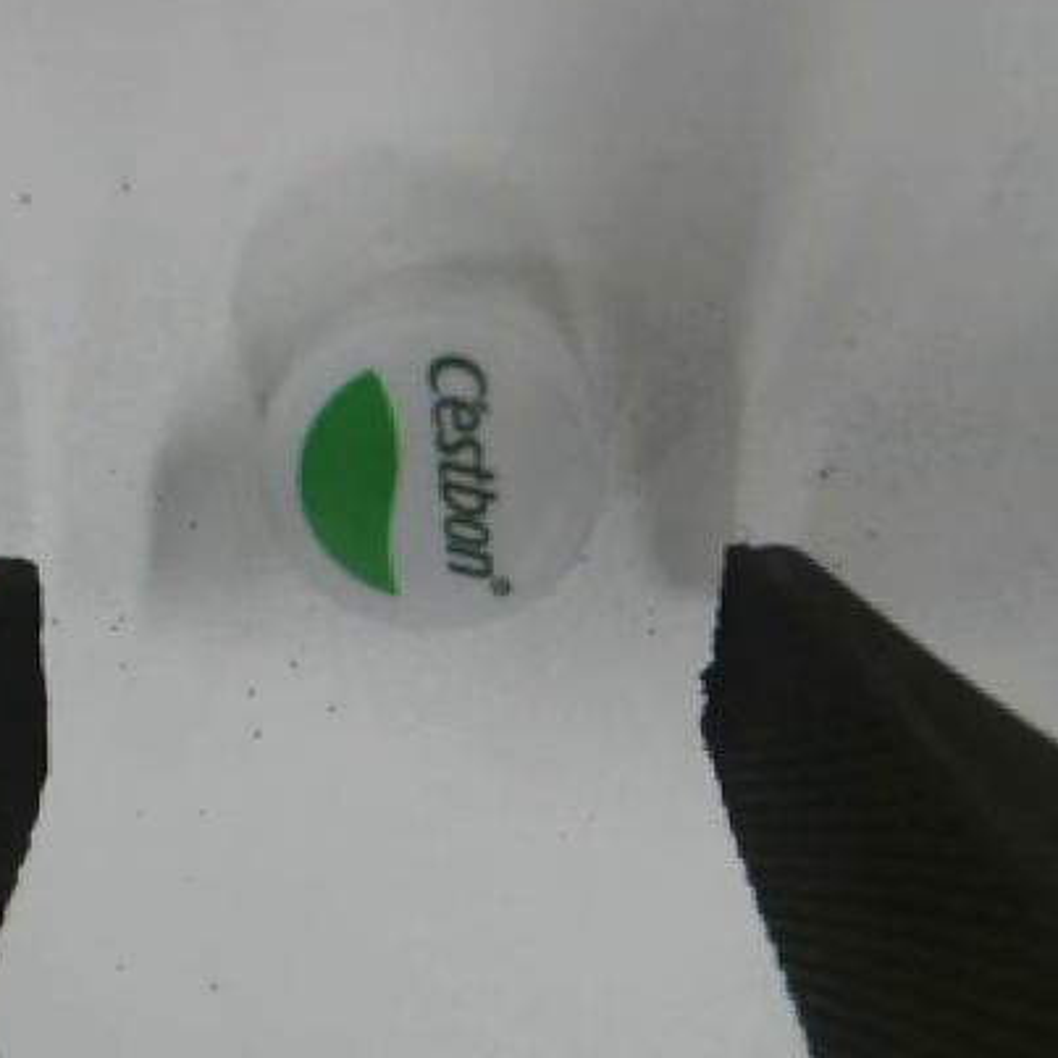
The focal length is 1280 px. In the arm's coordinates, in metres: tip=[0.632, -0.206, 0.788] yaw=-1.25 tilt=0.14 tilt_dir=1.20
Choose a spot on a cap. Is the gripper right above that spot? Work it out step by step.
Cap: pixel (426, 486)
Spot straight below the gripper: (383, 645)
Gap right in the picture: about 0.004 m
Gap up in the picture: about 0.022 m
Picture right, in the arm's axes = (cos(yaw), sin(yaw)) = (cos(-1.25), sin(-1.25)) = (0.315, -0.949)
Picture up, in the arm's axes = (-sin(yaw), cos(yaw)) = (0.949, 0.315)
Move = gap right * picture right + gap up * picture up = 0.004 * (0.315, -0.949) + 0.022 * (0.949, 0.315) = (0.022, 0.003) m
Goal = tip + move = (0.632, -0.206) + (0.022, 0.003) = (0.654, -0.203) m
Length of the move = sqrt(0.022^2 + 0.003^2) = 0.022 m
Lined up (within 0.02 m)? 0.022 >= 0.02, so no
